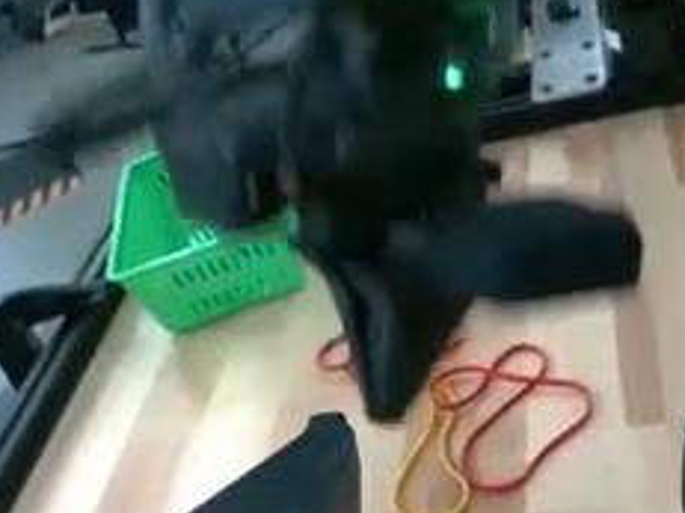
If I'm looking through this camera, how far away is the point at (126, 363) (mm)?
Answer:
Approx. 585 mm
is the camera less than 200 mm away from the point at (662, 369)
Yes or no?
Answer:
No
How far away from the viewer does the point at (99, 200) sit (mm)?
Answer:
Approx. 2885 mm
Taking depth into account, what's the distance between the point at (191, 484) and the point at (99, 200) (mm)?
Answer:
Approx. 2502 mm
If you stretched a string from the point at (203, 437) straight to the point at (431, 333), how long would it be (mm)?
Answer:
Approx. 215 mm
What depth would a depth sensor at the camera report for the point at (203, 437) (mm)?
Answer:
Approx. 504 mm
